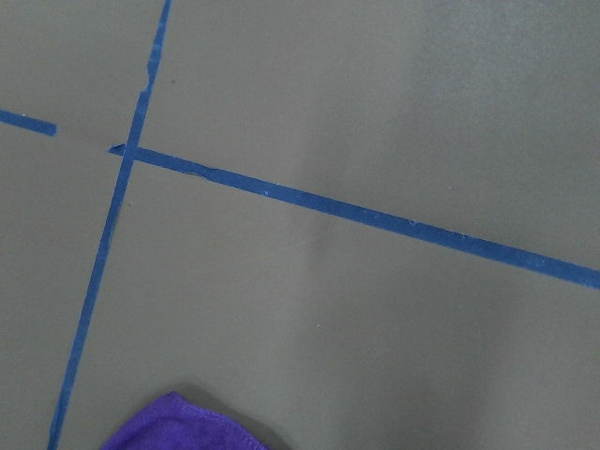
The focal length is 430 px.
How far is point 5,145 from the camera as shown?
35.6 centimetres

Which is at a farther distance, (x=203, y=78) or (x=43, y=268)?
(x=43, y=268)

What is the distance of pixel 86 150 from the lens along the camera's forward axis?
0.334m

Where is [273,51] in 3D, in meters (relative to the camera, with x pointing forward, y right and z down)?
(0.295, -0.019, -0.117)

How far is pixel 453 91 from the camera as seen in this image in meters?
0.262

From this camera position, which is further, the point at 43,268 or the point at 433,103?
the point at 43,268

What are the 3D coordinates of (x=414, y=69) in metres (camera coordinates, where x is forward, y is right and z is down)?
(0.269, 0.070, -0.095)

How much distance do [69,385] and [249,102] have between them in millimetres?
254

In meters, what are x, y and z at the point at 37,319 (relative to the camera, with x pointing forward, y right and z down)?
(0.342, -0.208, 0.076)

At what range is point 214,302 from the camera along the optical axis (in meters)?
0.301

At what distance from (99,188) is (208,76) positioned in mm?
119

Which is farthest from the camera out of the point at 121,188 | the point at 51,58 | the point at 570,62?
the point at 51,58

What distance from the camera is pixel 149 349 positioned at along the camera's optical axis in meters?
0.314

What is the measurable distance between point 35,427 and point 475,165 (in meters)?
0.378

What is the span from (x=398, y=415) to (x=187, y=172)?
0.701 feet

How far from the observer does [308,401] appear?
0.281 metres

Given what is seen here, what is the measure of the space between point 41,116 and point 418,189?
299mm

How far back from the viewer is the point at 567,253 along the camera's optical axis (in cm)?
24.3

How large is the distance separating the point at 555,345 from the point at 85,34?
0.391 metres

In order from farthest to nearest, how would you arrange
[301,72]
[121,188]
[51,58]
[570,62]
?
[51,58] > [121,188] > [301,72] > [570,62]

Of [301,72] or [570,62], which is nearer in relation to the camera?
[570,62]

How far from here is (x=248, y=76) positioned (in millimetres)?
299

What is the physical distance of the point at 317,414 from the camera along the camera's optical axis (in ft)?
0.916
